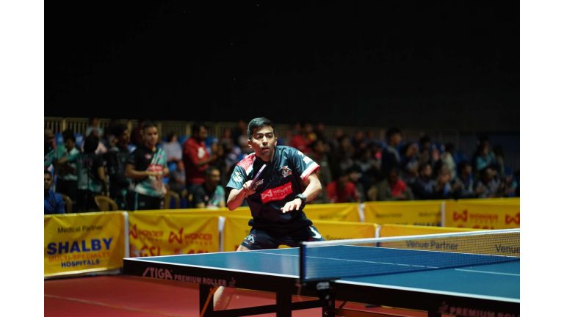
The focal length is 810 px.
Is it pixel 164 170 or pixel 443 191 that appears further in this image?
pixel 443 191

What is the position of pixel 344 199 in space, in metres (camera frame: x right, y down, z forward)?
(1.01, 0.68, 13.21)

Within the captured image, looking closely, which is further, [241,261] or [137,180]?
[137,180]

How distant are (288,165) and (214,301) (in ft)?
4.07

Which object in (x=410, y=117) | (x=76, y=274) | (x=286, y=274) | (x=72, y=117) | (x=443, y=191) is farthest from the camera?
(x=410, y=117)

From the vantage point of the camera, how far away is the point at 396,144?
14969 millimetres

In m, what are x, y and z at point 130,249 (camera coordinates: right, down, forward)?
(-1.97, 1.19, 10.50)

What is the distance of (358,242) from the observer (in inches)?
173

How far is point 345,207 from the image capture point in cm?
1145

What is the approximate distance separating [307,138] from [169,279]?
8.86 metres

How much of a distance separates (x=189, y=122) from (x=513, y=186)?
24.0 ft

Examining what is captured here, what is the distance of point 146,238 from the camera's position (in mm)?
10367

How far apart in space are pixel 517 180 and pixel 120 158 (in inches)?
405

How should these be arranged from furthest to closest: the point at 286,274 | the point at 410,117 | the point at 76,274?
the point at 410,117
the point at 76,274
the point at 286,274

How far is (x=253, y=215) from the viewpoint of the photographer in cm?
638

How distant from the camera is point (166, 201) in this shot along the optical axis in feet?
38.9

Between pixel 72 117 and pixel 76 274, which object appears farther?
pixel 72 117

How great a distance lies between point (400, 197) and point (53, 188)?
21.3ft

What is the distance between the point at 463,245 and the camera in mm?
7395

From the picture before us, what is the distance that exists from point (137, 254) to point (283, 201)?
4.63m

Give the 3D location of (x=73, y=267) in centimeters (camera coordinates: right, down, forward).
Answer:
(-259, 135, 1004)

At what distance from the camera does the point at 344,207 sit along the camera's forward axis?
37.6 ft

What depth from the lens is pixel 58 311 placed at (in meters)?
7.93
